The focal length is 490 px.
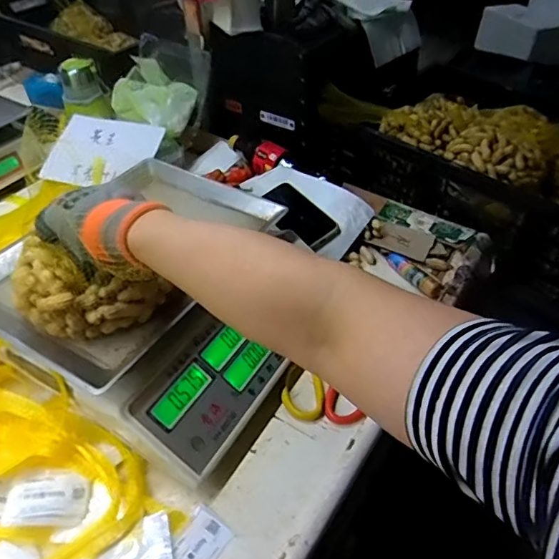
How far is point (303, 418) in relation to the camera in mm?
575

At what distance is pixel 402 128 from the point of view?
35.60 inches

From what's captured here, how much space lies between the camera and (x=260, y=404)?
57.0cm

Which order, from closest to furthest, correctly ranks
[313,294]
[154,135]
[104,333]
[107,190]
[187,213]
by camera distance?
[313,294], [107,190], [104,333], [187,213], [154,135]

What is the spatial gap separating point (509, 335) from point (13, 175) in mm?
902

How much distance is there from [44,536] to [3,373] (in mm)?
190

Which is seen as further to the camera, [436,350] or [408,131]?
[408,131]

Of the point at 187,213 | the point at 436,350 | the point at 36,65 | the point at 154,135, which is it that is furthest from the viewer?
the point at 36,65

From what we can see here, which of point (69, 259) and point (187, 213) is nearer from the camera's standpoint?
point (69, 259)

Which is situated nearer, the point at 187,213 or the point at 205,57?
the point at 187,213

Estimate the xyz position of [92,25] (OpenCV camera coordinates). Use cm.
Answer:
(-55.2, -75.2, 149.3)

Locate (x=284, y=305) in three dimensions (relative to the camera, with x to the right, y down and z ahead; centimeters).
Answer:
(0.4, 1.7, 31.5)

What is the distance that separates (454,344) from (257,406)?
1.185ft

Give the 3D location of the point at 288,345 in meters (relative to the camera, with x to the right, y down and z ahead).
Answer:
(0.006, 0.045, 0.330)

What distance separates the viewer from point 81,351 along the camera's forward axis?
20.05 inches

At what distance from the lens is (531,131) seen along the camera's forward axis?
828 mm

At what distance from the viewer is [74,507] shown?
0.499 m

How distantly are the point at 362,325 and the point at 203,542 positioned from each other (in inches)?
13.11

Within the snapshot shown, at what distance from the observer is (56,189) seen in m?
0.890

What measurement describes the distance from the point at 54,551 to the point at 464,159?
79.2cm

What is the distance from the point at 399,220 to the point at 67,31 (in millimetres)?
1191

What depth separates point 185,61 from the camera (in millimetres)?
932

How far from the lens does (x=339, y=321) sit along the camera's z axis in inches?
11.57
